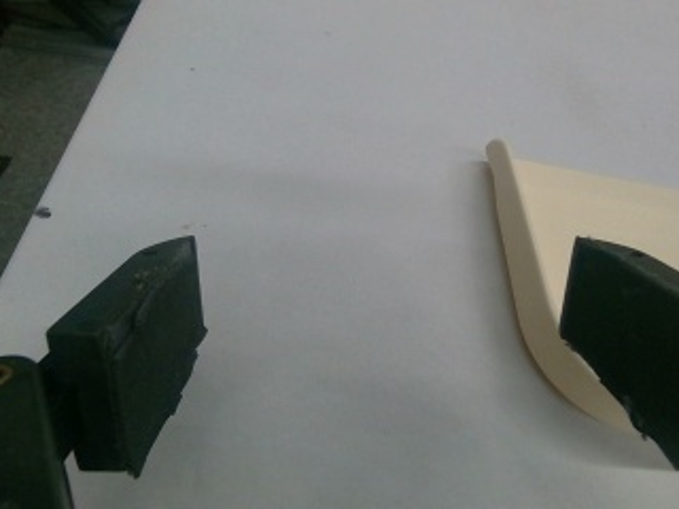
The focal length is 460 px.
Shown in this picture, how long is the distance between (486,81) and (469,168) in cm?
6.2

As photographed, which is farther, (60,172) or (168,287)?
(60,172)

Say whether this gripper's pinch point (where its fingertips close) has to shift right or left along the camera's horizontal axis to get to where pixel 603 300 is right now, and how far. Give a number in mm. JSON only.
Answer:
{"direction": "right", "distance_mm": 42}

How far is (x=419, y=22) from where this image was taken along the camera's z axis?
0.231 metres

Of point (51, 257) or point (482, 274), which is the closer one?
point (51, 257)

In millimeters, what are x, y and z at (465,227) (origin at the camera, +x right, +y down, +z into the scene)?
(44, -9, 161)

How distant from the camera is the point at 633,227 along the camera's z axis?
178 millimetres

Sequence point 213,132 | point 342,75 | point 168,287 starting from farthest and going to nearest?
point 342,75 > point 213,132 > point 168,287

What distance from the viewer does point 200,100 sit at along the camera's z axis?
0.558 ft

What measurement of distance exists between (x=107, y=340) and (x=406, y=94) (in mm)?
168

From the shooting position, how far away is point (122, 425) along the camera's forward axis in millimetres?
64

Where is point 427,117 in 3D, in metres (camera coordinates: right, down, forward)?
(0.037, -0.057, 0.191)

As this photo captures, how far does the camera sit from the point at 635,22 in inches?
11.14

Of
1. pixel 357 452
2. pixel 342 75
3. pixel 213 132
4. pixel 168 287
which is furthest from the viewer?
pixel 342 75

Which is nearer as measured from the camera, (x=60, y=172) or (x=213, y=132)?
(x=60, y=172)

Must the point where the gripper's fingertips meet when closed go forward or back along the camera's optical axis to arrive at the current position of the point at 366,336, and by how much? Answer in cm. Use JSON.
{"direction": "forward", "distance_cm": 1.9}

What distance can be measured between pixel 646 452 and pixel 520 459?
0.129 ft

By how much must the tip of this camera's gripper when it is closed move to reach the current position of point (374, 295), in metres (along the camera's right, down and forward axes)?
(0.002, 0.010, 0.027)

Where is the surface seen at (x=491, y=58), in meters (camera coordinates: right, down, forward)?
(0.075, -0.097, 0.226)

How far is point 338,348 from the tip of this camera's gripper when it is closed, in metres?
0.030

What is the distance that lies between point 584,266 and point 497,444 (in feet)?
0.183

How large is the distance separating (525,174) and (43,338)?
16.8cm

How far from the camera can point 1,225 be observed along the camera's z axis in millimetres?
789

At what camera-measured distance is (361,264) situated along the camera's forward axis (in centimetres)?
14.5

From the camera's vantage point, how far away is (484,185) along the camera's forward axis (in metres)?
0.175

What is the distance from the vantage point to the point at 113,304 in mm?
68

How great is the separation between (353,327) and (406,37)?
0.157 metres
